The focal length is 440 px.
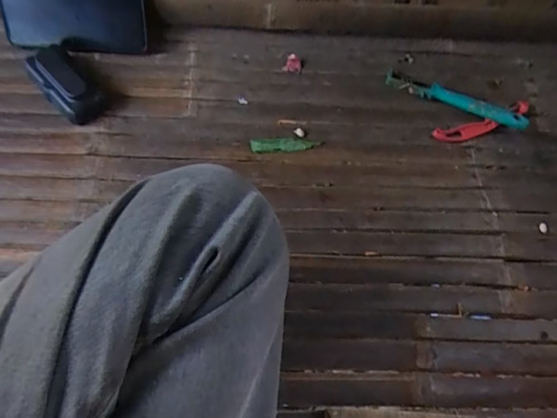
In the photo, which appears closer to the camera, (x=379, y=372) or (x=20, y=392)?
(x=20, y=392)

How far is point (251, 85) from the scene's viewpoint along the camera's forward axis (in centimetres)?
53.3

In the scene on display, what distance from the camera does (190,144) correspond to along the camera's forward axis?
1.626ft

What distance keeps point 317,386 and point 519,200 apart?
305 mm

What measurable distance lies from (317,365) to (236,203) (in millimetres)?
197

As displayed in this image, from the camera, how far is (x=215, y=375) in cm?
25.2

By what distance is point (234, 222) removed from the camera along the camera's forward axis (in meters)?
0.277

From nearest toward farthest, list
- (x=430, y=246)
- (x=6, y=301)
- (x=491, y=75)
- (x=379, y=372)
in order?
(x=6, y=301) → (x=379, y=372) → (x=430, y=246) → (x=491, y=75)

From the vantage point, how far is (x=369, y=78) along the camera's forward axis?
0.553m

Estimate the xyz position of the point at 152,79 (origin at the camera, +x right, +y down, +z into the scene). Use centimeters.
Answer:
(-15.1, -15.6, 53.0)

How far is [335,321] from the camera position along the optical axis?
1.386 feet

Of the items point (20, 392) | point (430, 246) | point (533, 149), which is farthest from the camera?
point (533, 149)

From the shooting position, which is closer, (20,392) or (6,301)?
(20,392)

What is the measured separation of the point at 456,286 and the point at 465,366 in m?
0.077

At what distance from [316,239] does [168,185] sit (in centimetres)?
20.6

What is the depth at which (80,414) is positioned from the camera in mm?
233

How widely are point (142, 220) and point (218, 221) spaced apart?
1.83 inches

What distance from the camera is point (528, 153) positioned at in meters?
0.515

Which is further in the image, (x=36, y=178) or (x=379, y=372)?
(x=36, y=178)

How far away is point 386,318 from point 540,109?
34.7 cm

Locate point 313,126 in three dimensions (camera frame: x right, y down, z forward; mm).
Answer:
(41, -95, 514)

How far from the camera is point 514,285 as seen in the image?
449 millimetres

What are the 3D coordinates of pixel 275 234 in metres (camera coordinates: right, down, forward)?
(-0.002, 0.018, 0.302)
